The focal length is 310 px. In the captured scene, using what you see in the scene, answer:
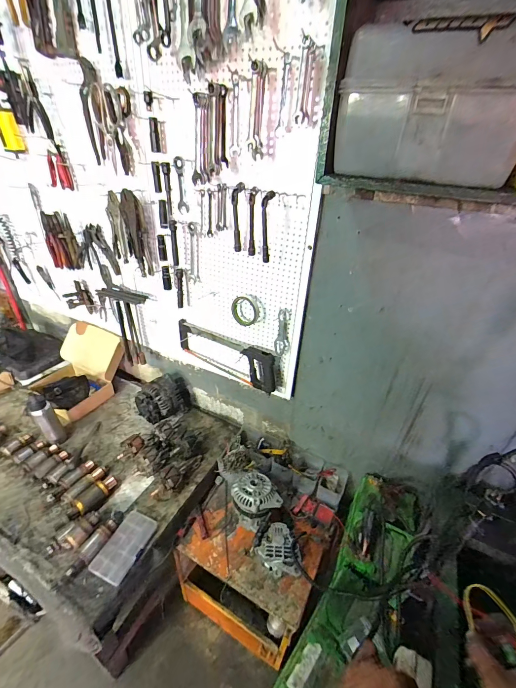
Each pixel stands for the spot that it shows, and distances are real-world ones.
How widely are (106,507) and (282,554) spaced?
57.3cm

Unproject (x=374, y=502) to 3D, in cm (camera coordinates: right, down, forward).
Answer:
(37.2, 50.6, 99.6)

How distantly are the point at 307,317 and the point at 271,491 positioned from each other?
1.890 ft

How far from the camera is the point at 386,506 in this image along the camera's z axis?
97.4cm

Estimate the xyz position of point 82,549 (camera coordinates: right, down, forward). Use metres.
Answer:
(-0.481, 0.564, 0.857)

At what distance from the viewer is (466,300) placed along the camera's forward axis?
0.73 meters

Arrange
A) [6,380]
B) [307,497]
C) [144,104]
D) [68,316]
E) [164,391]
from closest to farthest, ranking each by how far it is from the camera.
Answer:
[144,104]
[307,497]
[164,391]
[6,380]
[68,316]

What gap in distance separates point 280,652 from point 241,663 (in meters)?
0.20

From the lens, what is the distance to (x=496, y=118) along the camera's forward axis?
48.0cm

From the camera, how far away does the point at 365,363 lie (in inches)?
35.41

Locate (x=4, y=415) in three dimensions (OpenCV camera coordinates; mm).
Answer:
(-1077, 305, 1328)

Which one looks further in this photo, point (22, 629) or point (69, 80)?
point (22, 629)

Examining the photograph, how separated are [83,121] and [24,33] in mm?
243

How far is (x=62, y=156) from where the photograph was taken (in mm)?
1041

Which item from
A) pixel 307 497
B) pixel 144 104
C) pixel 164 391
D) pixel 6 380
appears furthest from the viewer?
pixel 6 380

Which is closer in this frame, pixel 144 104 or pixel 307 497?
pixel 144 104

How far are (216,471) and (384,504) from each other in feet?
1.90

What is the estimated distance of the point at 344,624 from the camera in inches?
28.58

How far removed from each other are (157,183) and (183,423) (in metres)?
0.88

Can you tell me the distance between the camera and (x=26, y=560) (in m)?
0.87

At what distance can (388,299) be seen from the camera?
2.574 ft

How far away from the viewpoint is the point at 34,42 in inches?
34.64

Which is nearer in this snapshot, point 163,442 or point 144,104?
point 144,104
